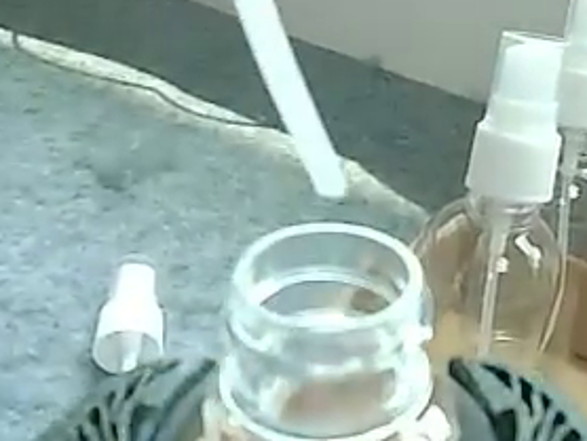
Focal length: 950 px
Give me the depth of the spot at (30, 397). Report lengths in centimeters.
About 31.8 cm
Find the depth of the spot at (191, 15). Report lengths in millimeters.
About 560 mm
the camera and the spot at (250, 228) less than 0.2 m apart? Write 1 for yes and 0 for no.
0
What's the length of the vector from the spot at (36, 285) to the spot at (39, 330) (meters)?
About 0.024 m
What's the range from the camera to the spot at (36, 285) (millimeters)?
About 363 mm
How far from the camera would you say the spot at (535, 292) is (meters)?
About 0.248 m
